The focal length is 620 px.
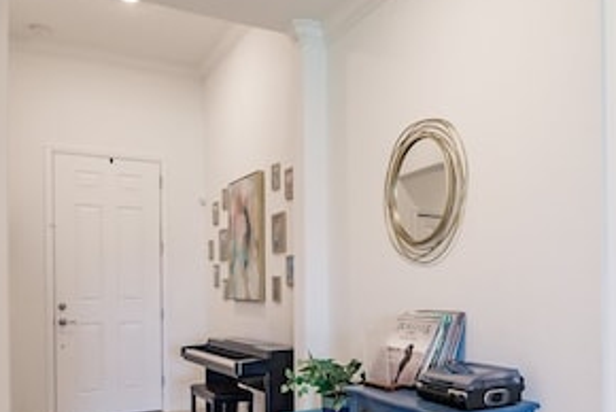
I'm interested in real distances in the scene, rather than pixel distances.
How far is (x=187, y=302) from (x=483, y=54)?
4.06 metres

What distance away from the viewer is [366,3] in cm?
334

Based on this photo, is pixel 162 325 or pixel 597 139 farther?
pixel 162 325

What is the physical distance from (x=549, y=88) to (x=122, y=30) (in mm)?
3927

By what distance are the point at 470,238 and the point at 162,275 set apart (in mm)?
3853

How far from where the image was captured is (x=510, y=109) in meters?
2.29

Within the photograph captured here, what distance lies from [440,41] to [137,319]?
155 inches

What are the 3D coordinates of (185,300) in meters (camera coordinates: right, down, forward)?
(-1.09, 0.89, 5.79)

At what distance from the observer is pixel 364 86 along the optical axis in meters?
3.35

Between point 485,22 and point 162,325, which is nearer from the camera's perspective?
point 485,22

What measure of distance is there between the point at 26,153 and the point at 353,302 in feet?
11.0

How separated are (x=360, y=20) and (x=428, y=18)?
66 centimetres

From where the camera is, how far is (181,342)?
5725 millimetres

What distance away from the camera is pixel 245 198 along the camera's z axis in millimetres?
4966

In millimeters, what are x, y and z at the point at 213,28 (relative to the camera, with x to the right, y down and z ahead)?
(-691, -1346, 5176)

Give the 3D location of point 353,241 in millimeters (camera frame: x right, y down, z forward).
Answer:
(263, 201, 3382)

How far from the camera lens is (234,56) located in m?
5.37

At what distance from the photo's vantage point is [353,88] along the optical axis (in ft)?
11.3

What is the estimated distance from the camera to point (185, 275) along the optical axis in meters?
5.82

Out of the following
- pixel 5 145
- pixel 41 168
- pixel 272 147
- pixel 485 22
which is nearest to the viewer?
pixel 485 22

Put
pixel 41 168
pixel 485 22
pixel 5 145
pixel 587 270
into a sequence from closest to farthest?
pixel 587 270, pixel 485 22, pixel 5 145, pixel 41 168

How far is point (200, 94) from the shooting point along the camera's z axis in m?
6.10

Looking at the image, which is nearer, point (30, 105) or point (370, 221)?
point (370, 221)
